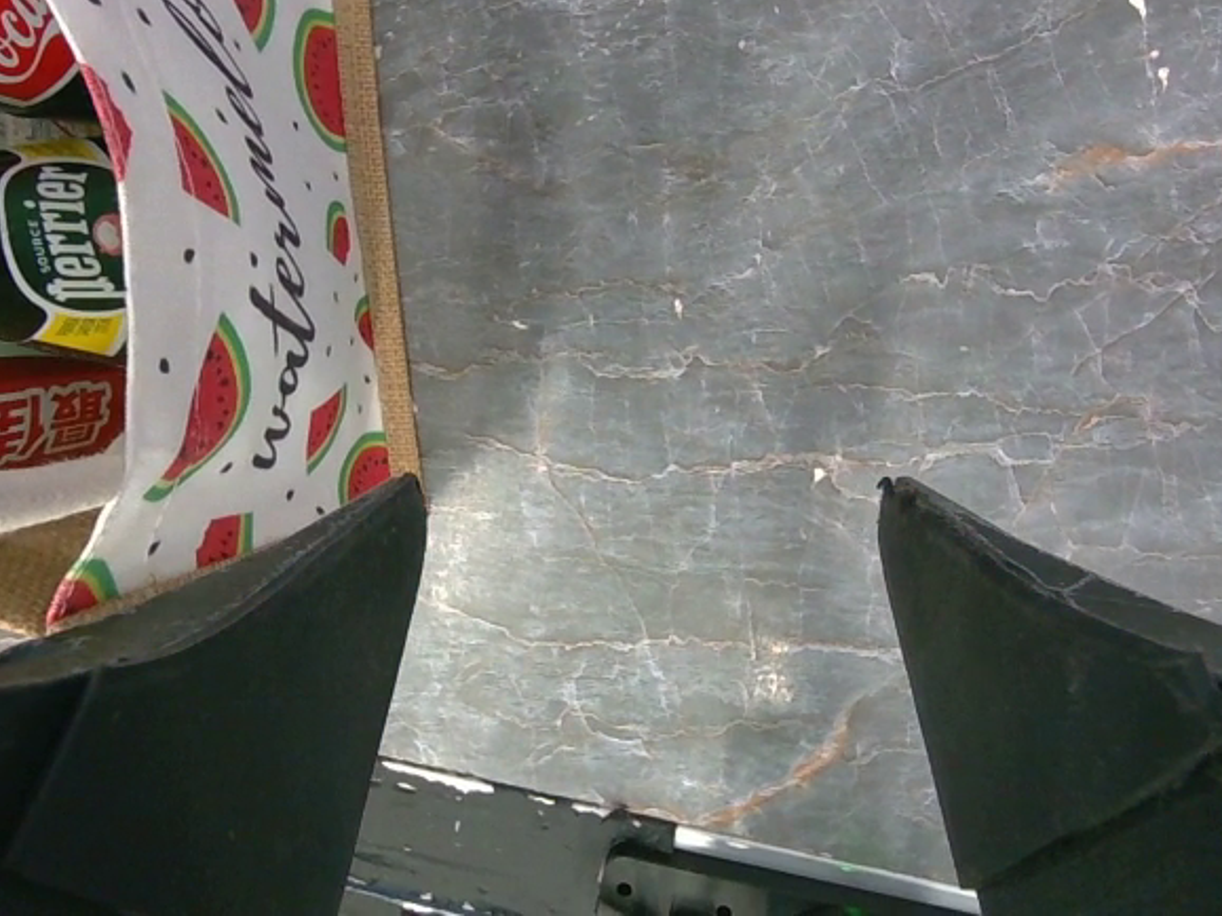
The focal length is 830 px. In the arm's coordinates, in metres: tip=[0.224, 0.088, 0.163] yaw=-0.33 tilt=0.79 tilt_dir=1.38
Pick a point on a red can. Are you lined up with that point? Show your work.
Red can: pixel (32, 81)
Going straight down, the gripper lands at: (711, 410)
Offset right in the image ≈ -0.150 m
Offset up in the image ≈ 0.090 m
Image right, in the arm's axes = (cos(yaw), sin(yaw)) = (cos(-0.33), sin(-0.33)) = (0.946, -0.324)
Image up, in the arm's axes = (-sin(yaw), cos(yaw)) = (0.324, 0.946)
Move = offset right × image right + offset up × image up = -0.150 × (0.946, -0.324) + 0.090 × (0.324, 0.946) = (-0.113, 0.134) m
Target = tip + move = (0.224, 0.088) + (-0.113, 0.134) = (0.111, 0.222) m
Length of the move = √((-0.113)² + 0.134²) = 0.175 m
Lined up (within 0.02 m)? 0.175 ≥ 0.02, so no
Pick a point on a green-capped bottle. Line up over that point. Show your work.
Green-capped bottle: pixel (51, 218)
Going straight down, the gripper lands at: (711, 410)
Offset right in the image ≈ -0.141 m
Offset up in the image ≈ 0.057 m
Image right, in the arm's axes = (cos(yaw), sin(yaw)) = (cos(-0.33), sin(-0.33)) = (0.946, -0.324)
Image up, in the arm's axes = (-sin(yaw), cos(yaw)) = (0.324, 0.946)
Move = offset right × image right + offset up × image up = -0.141 × (0.946, -0.324) + 0.057 × (0.324, 0.946) = (-0.115, 0.100) m
Target = tip + move = (0.224, 0.088) + (-0.115, 0.100) = (0.109, 0.188) m
Length of the move = √((-0.115)² + 0.100²) = 0.152 m
Lined up before the move (within 0.02 m)? 0.152 ≥ 0.02, so no
